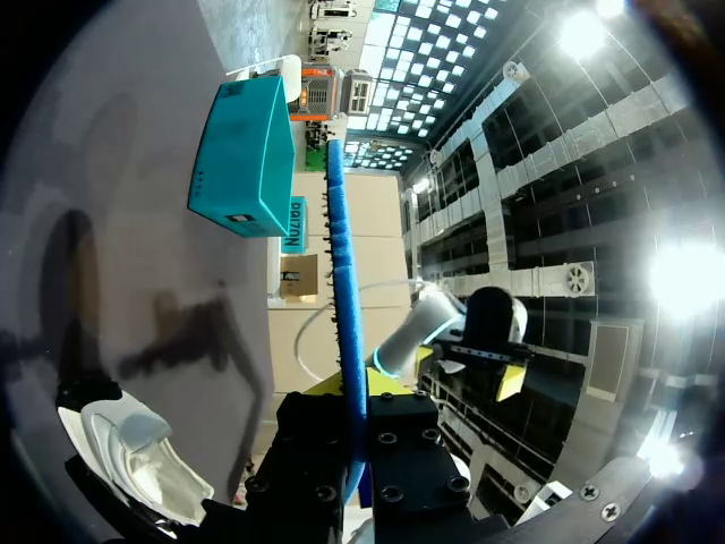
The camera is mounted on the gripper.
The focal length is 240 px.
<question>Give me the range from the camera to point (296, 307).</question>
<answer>Roughly 223.7 centimetres.</answer>
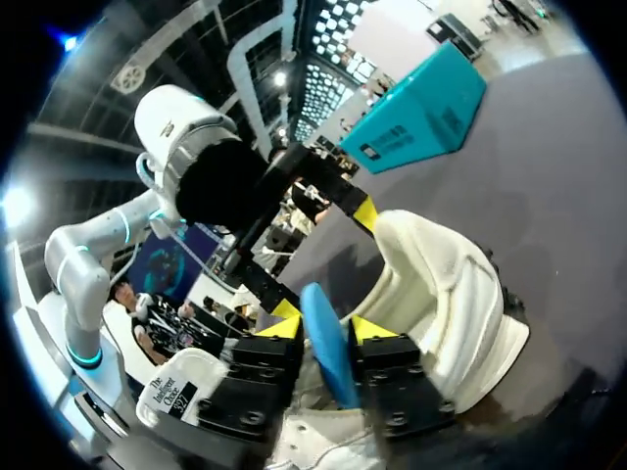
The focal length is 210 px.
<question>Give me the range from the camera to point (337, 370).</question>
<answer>Roughly 8.3 centimetres.</answer>
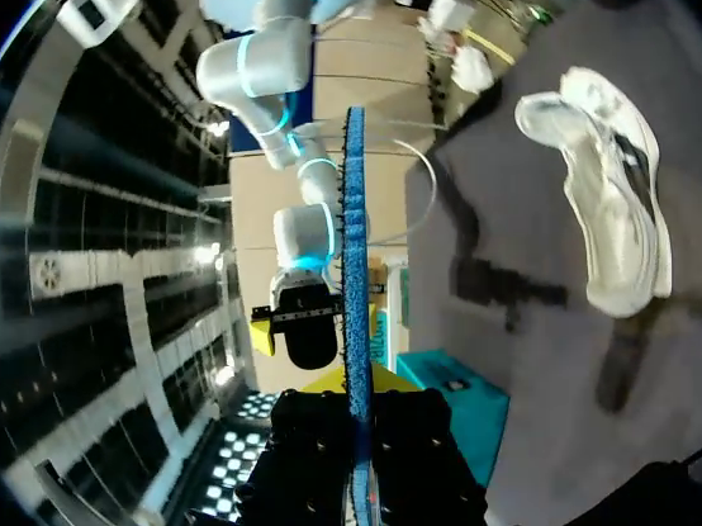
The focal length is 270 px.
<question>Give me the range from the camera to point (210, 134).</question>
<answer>Roughly 602.2 centimetres.</answer>
